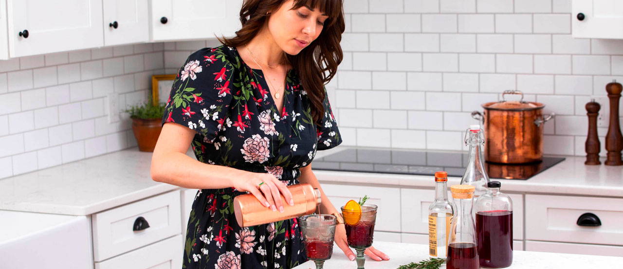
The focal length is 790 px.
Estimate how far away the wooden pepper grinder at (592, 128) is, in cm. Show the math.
Edges: (592, 100), (592, 165)
Real size: about 28.9 cm
Size in pixels = 165 - 100 = 65 px
Distance = focal length * real size / size in pixels = 790 * 28.9 / 65 = 351.2 cm
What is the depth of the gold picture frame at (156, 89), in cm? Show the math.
Edges: (157, 74), (157, 105)
Real size: about 16.2 cm
Size in pixels = 105 - 74 = 31 px
Distance = focal length * real size / size in pixels = 790 * 16.2 / 31 = 412.8 cm
